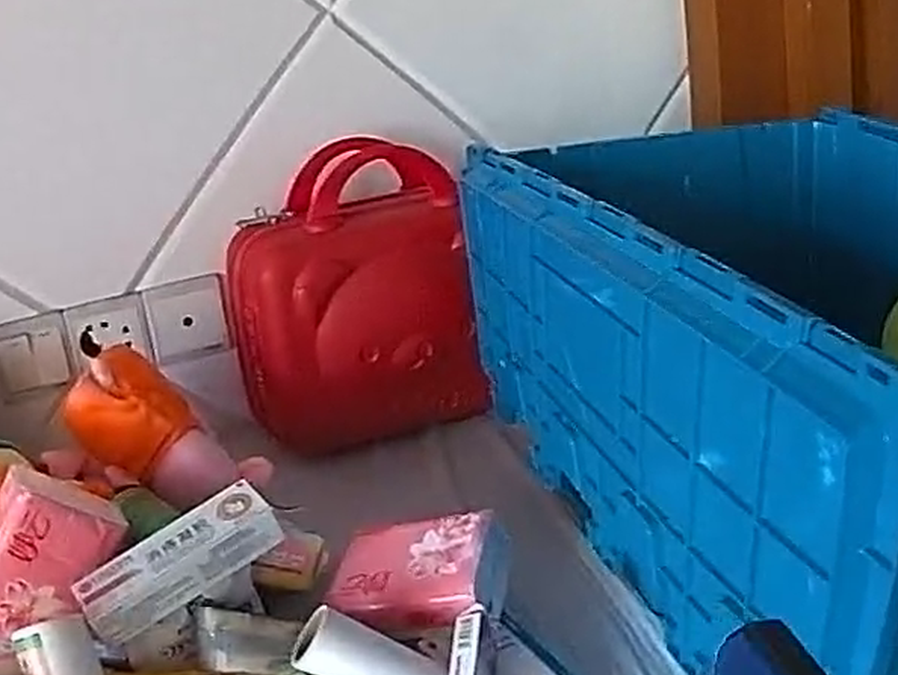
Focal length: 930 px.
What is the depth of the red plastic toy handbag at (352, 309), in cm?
91.1
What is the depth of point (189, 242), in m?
0.945
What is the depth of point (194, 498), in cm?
75.4
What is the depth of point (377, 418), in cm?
90.5
